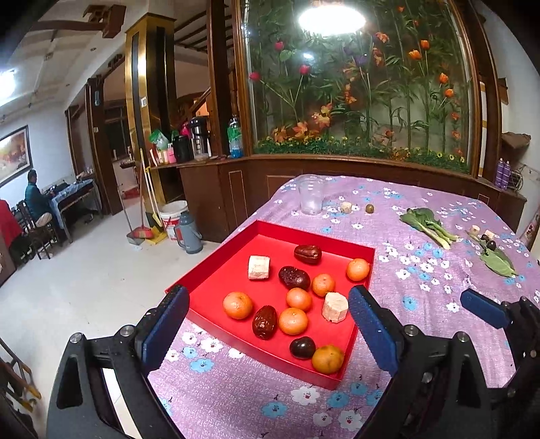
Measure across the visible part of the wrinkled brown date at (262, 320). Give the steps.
True span ≈ 2.9 cm
Endpoints: (253, 317), (277, 326)
Span in the image = √((277 − 253)² + (326 − 317)²) = 26 px
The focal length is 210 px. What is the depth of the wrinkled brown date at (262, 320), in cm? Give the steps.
Depth = focal length × true span ÷ span in the image = 210 × 2.9 ÷ 26 = 23.4 cm
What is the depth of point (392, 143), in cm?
117.9
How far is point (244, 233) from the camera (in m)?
0.38
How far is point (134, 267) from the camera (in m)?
1.58
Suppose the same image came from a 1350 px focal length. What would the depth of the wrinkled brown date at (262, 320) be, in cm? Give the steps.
Depth = focal length × true span ÷ span in the image = 1350 × 2.9 ÷ 26 = 150.6 cm
